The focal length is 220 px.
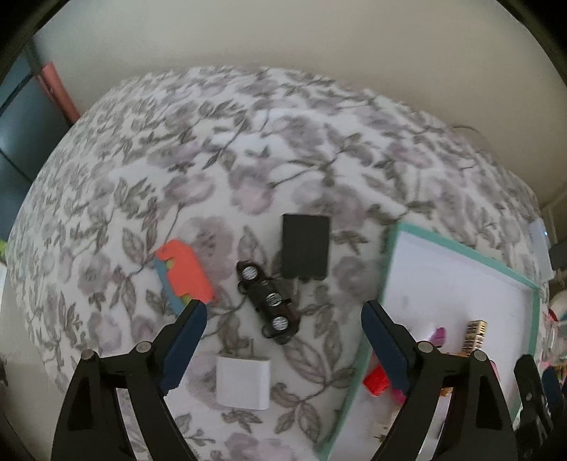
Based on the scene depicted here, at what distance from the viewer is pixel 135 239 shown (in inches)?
8.27

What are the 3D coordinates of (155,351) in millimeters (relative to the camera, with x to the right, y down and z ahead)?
(-50, 42, 67)

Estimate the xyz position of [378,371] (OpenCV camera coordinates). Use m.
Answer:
(0.076, 0.101, 0.139)

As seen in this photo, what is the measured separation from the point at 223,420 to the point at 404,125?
44.3 cm

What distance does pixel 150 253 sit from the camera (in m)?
0.204

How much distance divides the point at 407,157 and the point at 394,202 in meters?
0.094

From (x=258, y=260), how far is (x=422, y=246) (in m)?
0.167

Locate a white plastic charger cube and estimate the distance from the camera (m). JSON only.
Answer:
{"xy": [243, 383], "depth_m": 0.137}

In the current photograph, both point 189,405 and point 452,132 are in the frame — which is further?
point 452,132

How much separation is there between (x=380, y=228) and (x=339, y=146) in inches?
4.57

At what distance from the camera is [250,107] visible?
0.934ft

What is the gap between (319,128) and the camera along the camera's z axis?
0.846 feet

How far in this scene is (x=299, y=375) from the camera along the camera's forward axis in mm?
162

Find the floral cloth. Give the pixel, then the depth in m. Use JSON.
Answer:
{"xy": [213, 142], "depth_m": 0.245}

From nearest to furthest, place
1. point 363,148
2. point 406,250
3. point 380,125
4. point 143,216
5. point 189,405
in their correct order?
1. point 189,405
2. point 406,250
3. point 143,216
4. point 363,148
5. point 380,125

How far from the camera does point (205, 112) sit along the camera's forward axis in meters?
0.288

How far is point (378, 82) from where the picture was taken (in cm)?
30.5

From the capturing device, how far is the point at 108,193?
23.5cm

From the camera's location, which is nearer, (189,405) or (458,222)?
(189,405)
